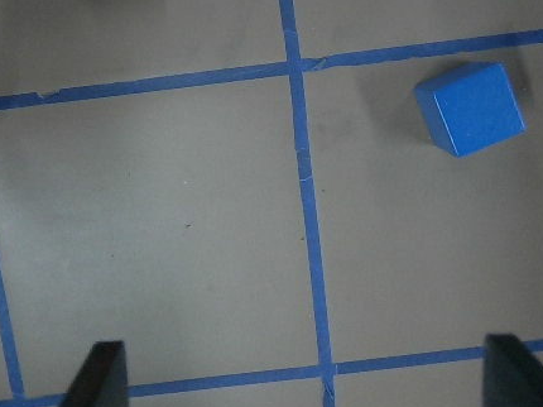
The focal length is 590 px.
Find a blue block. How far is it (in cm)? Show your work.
Location: (470, 108)
Endpoints: (455, 69), (484, 147)
Size in the image = sqrt((484 - 455)^2 + (147 - 69)^2) = 83 px
Physical size: about 5.8 cm
Depth = focal length * physical size / size in the image = 590 * 5.8 / 83 = 41.2 cm
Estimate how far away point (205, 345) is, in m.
0.461
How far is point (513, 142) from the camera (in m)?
0.439
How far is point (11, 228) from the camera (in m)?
0.447
